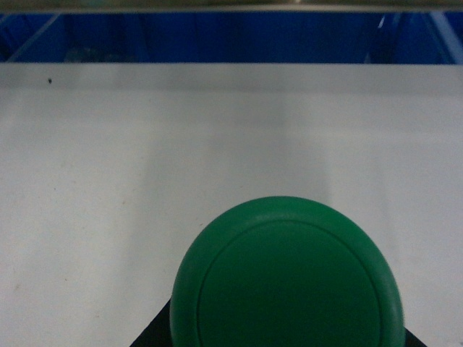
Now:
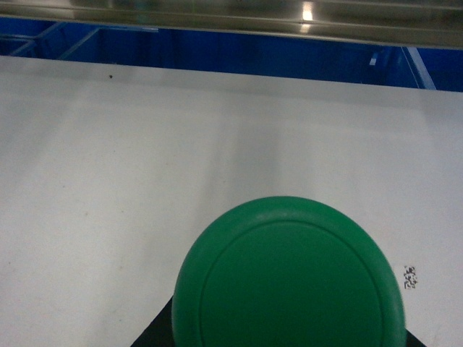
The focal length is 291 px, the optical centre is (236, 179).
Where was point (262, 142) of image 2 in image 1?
[253, 160]
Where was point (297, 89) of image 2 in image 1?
[295, 79]
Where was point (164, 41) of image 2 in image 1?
[130, 24]
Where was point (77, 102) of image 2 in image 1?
[6, 119]
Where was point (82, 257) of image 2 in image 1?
out of view
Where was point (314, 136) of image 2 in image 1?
[322, 145]
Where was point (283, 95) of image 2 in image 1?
[277, 88]
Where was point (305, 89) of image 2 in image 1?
[305, 78]
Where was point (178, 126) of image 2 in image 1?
[139, 144]
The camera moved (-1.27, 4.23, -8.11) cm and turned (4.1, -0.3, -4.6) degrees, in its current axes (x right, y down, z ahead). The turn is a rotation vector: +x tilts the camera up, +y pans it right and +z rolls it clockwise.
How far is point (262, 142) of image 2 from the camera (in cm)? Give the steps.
Match in image 1: (253, 160)
Lens distortion: small
With the camera's turn undone = (253, 160) rotated by (-4.1, 0.3, 4.6) degrees = (255, 182)
Shift in y = 182 - 142 = 40 px
Pixels from centre = 182 - 179 = 3 px
Depth = (focal length * move down - pixels from centre * move ahead) / shift = (291 * 4.23 - 3 * (-8.11)) / 40 = (1230.93 - (-24.33)) / 40 = 1255.26 / 40 = 31.4 cm
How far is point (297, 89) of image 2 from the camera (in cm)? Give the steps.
Match in image 1: (295, 79)
Lens distortion: small
With the camera's turn undone = (295, 79) rotated by (-4.1, 0.3, 4.6) degrees = (302, 107)
Shift in y = 107 - 89 = 18 px
Pixels from centre = 107 - 179 = -72 px
Depth = (focal length * move down - pixels from centre * move ahead) / shift = (291 * 4.23 - (-72) * (-8.11)) / 18 = (1230.93 - 583.92) / 18 = 647.01 / 18 = 35.9 cm
